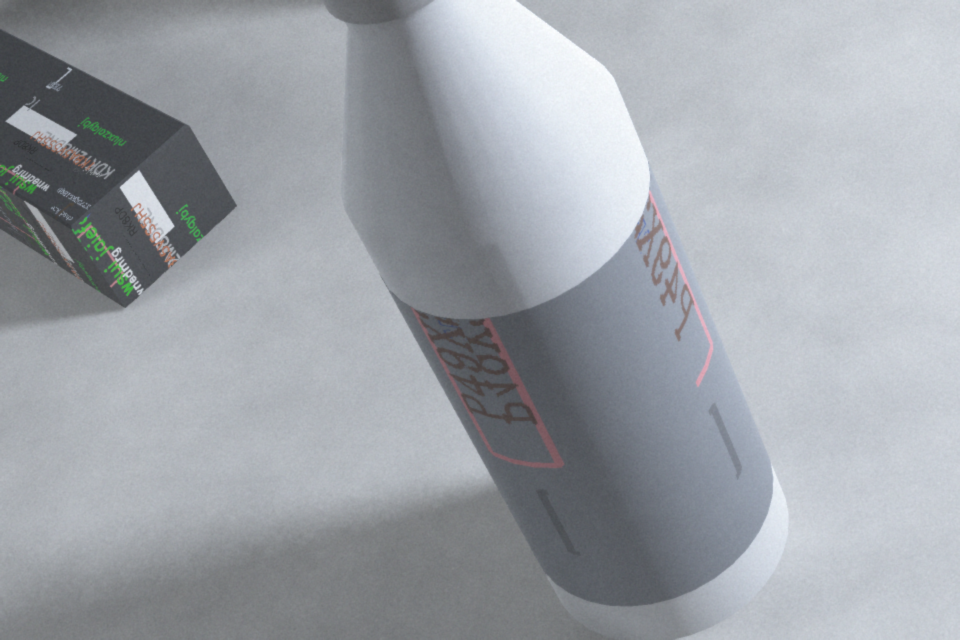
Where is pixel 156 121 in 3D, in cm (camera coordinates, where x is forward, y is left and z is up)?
(66.3, 9.8, 6.0)

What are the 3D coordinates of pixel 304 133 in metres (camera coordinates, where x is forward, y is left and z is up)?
(0.695, 0.056, 0.059)

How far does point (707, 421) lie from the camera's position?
476 mm

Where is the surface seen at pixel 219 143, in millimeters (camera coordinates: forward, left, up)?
(707, 84, 57)

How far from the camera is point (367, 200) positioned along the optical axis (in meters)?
0.43

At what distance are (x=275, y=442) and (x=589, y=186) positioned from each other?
20.6 centimetres

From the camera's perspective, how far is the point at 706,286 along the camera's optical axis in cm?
58.6

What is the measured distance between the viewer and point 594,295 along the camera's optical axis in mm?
436

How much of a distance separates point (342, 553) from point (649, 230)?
0.533 ft

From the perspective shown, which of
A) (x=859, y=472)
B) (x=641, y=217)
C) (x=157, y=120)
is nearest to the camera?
(x=641, y=217)

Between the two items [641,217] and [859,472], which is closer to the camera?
[641,217]

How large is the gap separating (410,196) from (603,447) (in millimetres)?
77

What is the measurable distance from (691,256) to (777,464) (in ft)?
0.27

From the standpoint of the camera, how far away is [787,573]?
0.51 metres

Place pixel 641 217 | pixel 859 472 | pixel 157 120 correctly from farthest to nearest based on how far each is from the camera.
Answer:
pixel 157 120, pixel 859 472, pixel 641 217

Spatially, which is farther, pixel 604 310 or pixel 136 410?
pixel 136 410

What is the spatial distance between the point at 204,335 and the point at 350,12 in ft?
0.84

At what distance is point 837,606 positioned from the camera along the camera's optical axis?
1.646ft

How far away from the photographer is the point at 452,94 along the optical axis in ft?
1.35

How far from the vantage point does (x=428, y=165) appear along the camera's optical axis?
1.366 feet

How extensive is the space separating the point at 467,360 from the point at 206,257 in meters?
0.24

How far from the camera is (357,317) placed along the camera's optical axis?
627mm

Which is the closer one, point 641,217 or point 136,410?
point 641,217
